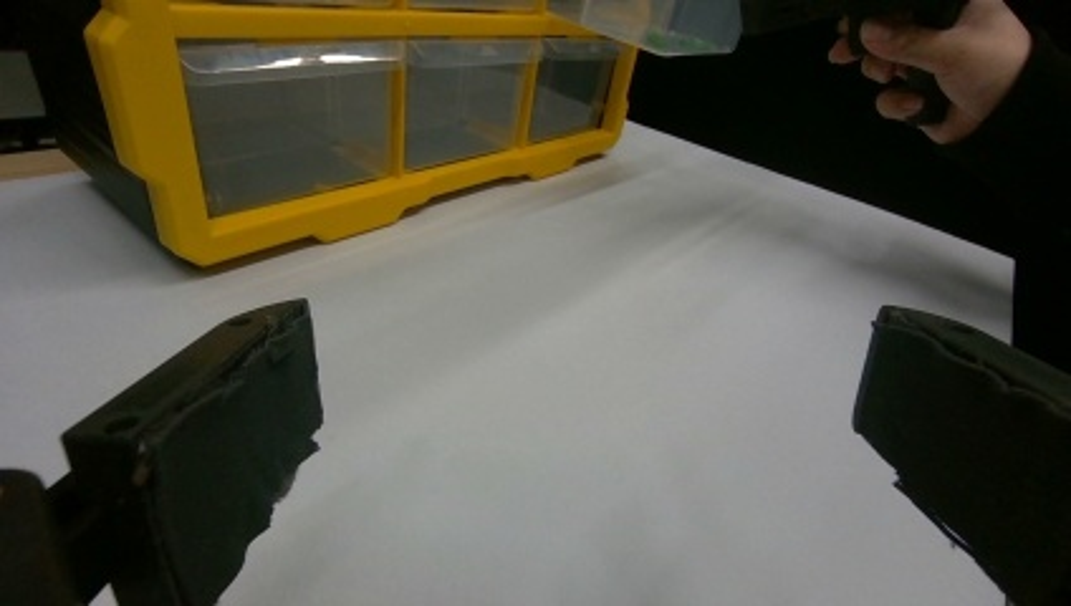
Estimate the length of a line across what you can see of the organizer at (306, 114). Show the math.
True span ≈ 40.3 cm
Edges: (69, 132), (620, 132)
Apparent span = 620 - 69 = 551 px
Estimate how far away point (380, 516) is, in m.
0.181
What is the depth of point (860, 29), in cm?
34.3
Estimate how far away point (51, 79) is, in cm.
28.0
